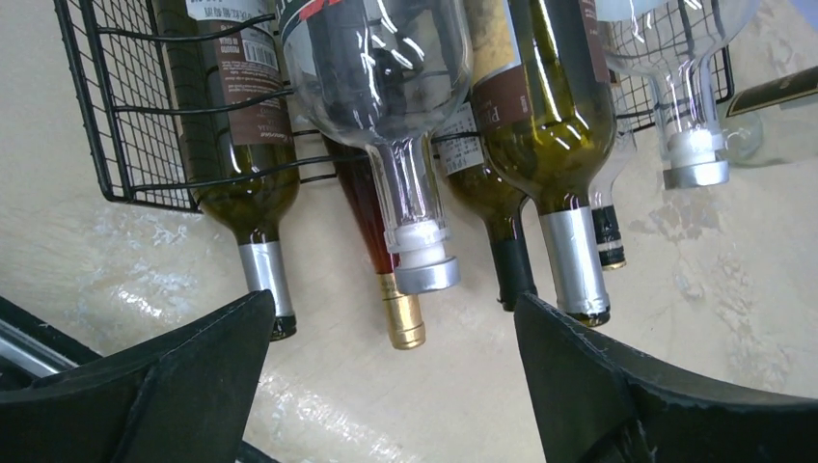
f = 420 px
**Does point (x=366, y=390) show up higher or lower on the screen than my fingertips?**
lower

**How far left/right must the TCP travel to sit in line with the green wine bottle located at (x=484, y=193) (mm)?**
right: 61

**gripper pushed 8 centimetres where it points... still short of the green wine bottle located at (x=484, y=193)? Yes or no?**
yes

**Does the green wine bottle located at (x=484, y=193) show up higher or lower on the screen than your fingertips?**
higher

